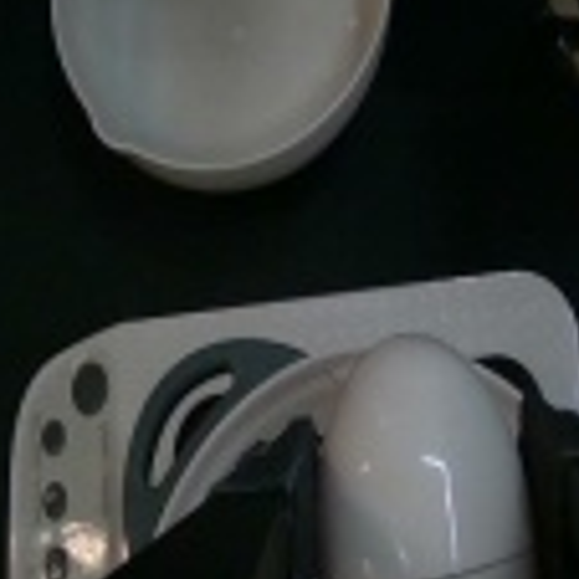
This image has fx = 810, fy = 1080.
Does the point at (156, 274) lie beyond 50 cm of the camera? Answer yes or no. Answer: no
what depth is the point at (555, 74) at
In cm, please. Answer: 30.2 cm or so.
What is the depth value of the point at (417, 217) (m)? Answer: 0.294 m or so.
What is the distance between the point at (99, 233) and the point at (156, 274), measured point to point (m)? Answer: About 0.025 m.
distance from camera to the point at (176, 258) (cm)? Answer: 30.2 cm from the camera.
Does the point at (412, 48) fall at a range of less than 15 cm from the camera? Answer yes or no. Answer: no
